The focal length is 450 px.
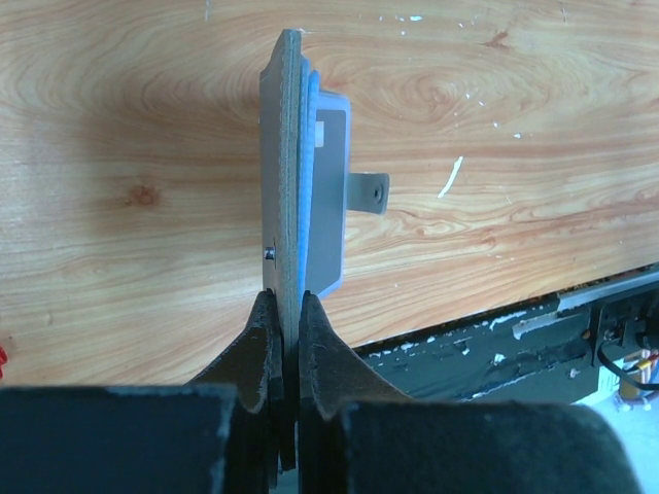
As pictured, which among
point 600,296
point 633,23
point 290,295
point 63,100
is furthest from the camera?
point 600,296

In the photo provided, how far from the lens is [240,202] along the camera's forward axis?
0.246 m

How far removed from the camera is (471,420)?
3.4 centimetres

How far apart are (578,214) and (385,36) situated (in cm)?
24.9

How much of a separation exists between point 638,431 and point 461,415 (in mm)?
664

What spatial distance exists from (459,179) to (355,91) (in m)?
0.106

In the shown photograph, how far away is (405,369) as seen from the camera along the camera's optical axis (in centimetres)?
33.7

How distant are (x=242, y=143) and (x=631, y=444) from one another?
1.928ft

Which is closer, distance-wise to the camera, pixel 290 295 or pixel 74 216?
pixel 290 295

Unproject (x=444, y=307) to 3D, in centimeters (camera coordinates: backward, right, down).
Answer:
(-34.5, 8.6, 4.6)

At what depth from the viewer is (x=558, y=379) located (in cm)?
43.8

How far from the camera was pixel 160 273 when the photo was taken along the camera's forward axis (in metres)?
0.230

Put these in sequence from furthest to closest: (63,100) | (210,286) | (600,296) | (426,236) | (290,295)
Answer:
(600,296) > (426,236) > (210,286) > (63,100) > (290,295)

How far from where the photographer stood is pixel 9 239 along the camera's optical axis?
0.630ft

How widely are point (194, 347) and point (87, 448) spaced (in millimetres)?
230

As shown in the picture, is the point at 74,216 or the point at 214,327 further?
the point at 214,327

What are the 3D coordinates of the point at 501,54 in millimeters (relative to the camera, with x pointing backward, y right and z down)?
(-323, 121, -136)

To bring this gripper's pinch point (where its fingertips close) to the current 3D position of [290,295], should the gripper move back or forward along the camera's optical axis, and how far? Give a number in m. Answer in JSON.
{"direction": "back", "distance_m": 0.042}

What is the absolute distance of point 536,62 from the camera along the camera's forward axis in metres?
0.343

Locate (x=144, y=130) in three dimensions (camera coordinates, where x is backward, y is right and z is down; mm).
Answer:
(-213, -91, -58)

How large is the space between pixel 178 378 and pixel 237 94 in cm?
16.1

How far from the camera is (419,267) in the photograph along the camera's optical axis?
0.324 metres

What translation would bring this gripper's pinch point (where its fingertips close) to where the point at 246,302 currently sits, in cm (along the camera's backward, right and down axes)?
(-11.1, -3.6, 1.3)

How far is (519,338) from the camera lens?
401mm

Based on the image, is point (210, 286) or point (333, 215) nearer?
point (333, 215)

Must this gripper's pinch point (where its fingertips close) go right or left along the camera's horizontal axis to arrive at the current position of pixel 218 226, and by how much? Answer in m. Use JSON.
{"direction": "left", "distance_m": 0.049}

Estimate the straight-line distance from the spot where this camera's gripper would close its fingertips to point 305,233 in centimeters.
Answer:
4.5
